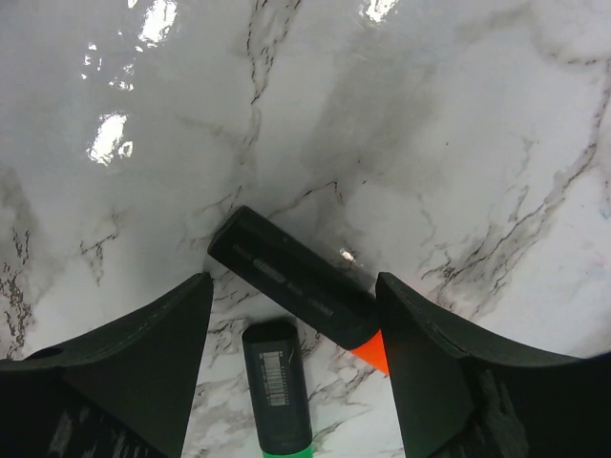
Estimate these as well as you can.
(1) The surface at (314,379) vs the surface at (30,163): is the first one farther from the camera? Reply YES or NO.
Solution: YES.
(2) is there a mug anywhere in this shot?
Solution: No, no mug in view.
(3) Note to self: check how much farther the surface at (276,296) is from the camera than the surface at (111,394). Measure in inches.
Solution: Around 2.8 inches.
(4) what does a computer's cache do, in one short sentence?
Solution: It keeps recently or often used data close at hand so it can be accessed faster.
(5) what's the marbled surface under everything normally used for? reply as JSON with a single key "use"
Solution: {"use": "setting things down and working on"}
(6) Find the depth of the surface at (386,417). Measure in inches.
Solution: Around 8.1 inches.
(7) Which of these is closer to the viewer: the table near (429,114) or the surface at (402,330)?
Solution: The surface at (402,330).
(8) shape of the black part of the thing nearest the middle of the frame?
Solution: Long, roughly rectangular bar
